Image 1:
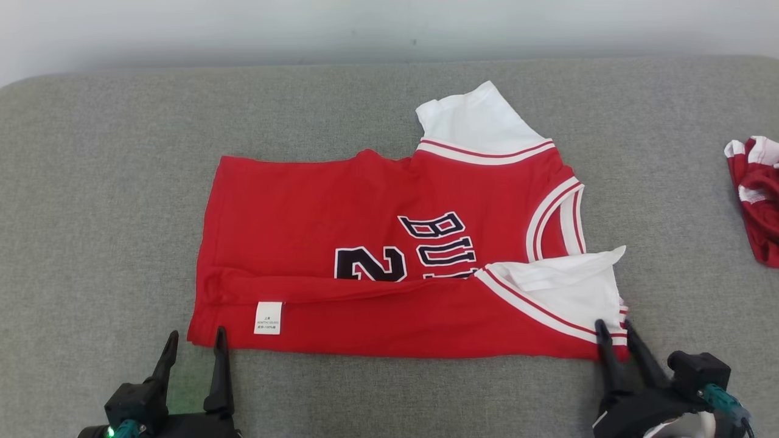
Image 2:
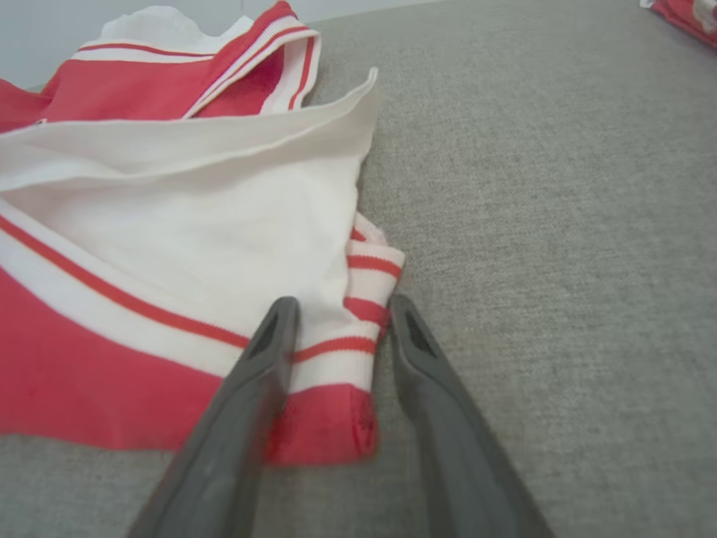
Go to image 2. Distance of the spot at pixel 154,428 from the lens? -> Maybe 90 mm.
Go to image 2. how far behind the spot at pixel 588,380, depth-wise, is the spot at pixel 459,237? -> Looks like 30 mm.
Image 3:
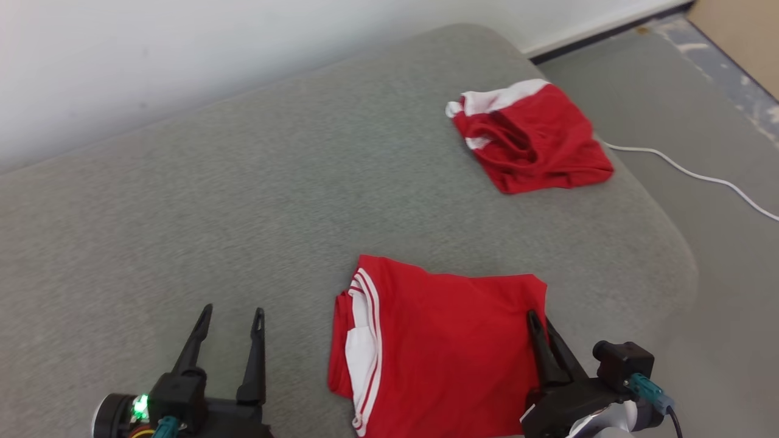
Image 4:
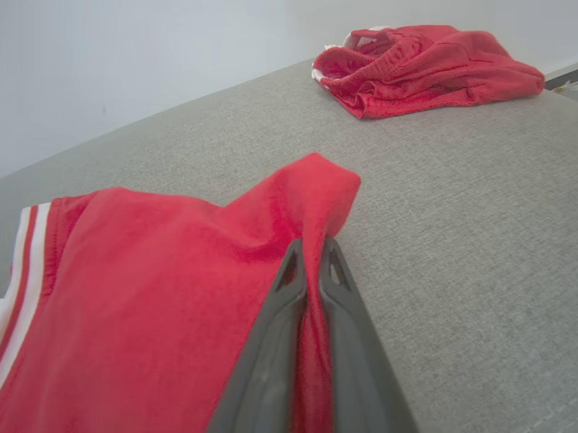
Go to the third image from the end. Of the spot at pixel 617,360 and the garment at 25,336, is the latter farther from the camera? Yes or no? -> yes
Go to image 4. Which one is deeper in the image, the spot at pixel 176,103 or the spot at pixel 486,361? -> The spot at pixel 176,103 sits farther back.
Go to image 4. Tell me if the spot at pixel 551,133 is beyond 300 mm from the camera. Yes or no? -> no
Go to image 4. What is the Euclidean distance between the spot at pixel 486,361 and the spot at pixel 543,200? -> My estimate is 107 mm.
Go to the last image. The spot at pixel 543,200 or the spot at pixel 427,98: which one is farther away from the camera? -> I'd go with the spot at pixel 427,98.
